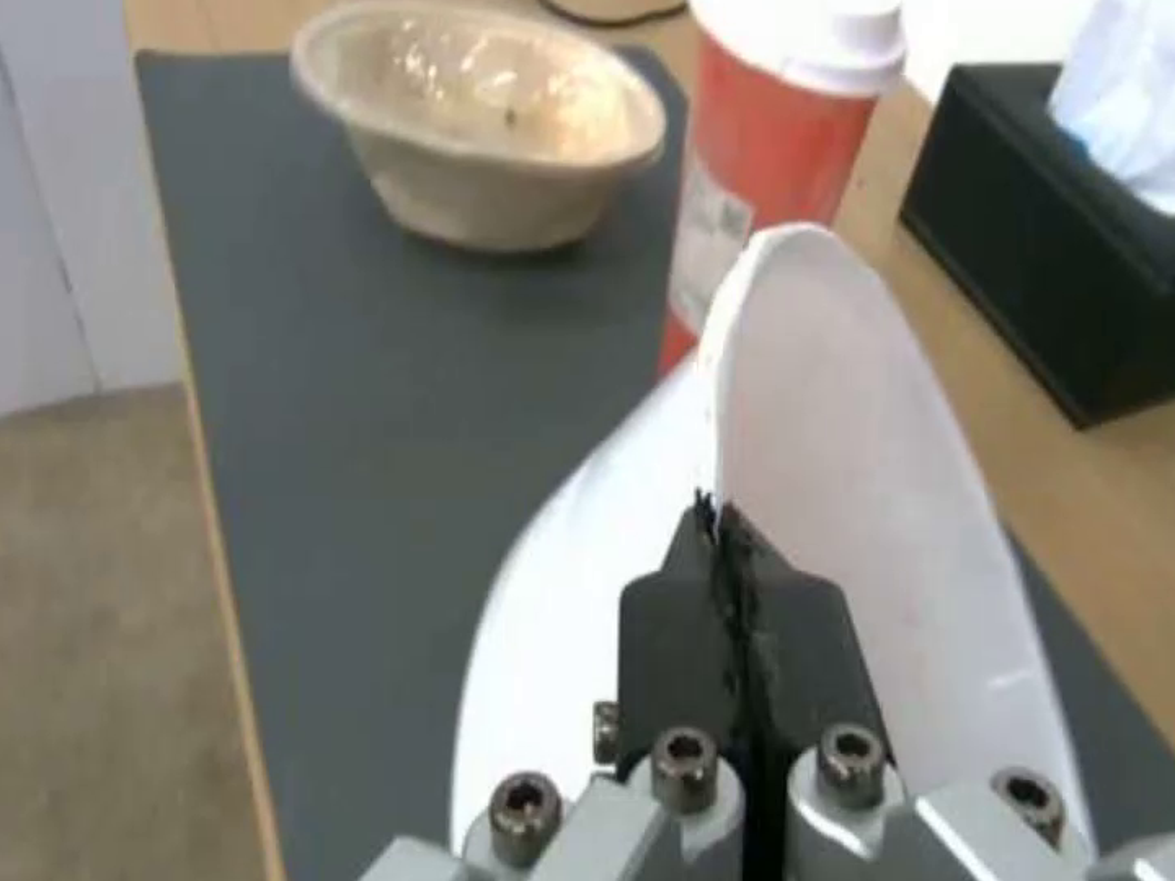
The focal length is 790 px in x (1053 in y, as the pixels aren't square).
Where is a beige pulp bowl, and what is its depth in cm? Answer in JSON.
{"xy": [492, 116], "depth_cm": 51.8}
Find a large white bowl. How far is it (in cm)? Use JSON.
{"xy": [841, 460], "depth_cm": 23.8}
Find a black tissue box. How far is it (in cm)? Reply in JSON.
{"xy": [1077, 283], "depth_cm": 51.2}
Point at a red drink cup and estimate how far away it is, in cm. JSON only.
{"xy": [753, 150], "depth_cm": 31.2}
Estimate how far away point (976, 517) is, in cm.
25.2
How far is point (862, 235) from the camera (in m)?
0.61
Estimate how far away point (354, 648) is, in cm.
33.3
